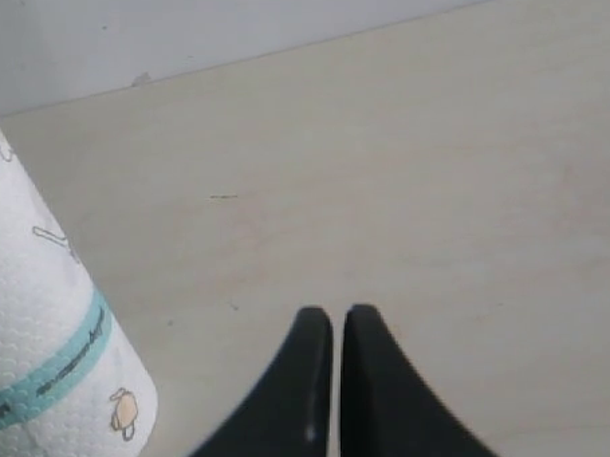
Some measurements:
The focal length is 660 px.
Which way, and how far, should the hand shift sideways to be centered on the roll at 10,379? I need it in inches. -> left 5.1 in
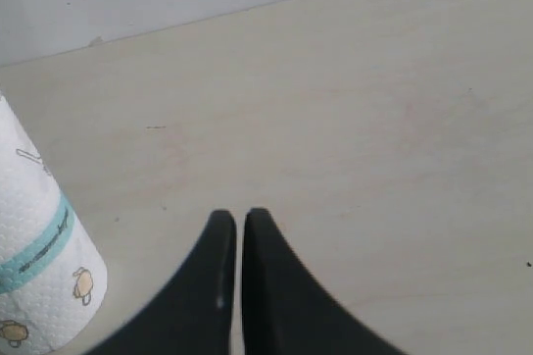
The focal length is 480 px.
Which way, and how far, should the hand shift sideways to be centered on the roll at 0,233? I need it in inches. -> left 5.0 in
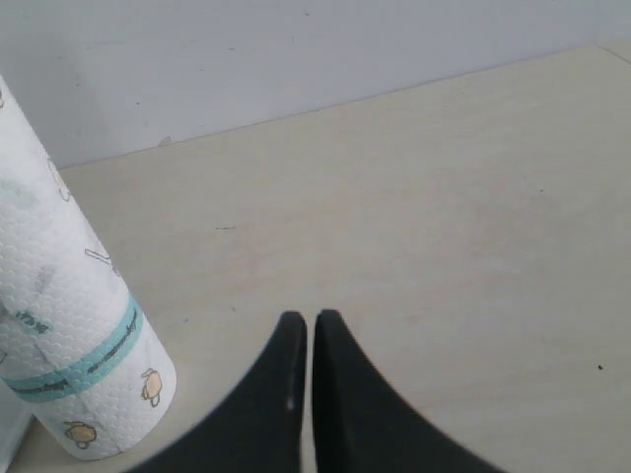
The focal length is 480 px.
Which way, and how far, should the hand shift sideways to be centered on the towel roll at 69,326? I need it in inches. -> left 5.0 in
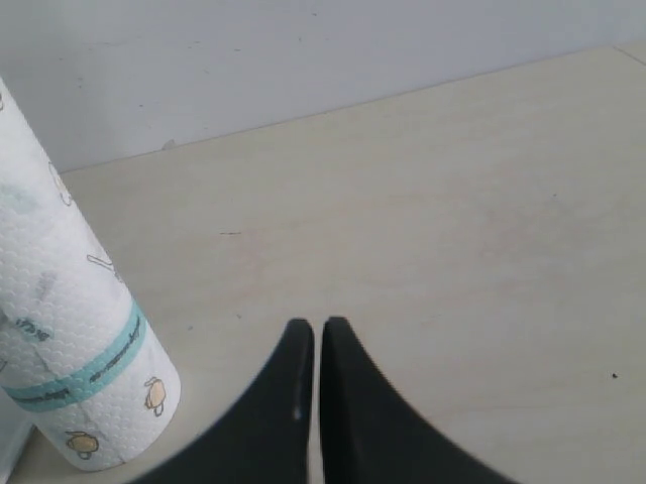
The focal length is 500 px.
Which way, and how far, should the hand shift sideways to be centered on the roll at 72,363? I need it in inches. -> left 5.1 in
